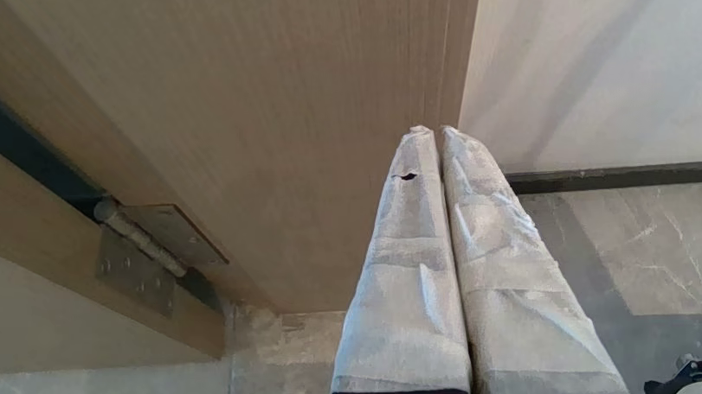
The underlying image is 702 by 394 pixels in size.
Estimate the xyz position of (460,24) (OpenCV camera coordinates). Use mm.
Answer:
(51, -81, 261)

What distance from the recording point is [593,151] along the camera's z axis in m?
0.71

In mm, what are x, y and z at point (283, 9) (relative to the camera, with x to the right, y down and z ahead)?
(-29, -82, 247)

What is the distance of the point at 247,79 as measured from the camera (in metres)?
0.29

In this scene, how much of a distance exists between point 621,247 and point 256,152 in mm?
578

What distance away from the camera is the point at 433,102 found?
1.045 feet

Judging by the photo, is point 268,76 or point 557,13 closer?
point 268,76

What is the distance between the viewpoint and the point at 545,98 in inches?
23.43

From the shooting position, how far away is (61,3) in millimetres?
247

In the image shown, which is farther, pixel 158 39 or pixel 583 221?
pixel 583 221

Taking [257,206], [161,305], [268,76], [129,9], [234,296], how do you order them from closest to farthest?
[129,9], [268,76], [257,206], [161,305], [234,296]

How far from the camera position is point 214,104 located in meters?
0.32

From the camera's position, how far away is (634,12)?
0.47 metres

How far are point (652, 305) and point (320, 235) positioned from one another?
47.8 cm

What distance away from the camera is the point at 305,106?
0.32 meters

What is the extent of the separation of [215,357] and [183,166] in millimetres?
382

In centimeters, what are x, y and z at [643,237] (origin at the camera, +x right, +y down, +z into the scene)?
(39.9, 5.5, 74.7)

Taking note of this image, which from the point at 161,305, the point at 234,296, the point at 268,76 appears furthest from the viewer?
the point at 234,296

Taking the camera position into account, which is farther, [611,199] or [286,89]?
[611,199]

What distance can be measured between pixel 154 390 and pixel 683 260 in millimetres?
705

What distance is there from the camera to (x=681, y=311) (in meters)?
0.70

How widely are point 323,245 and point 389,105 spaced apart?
0.739 ft

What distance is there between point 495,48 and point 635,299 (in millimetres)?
410
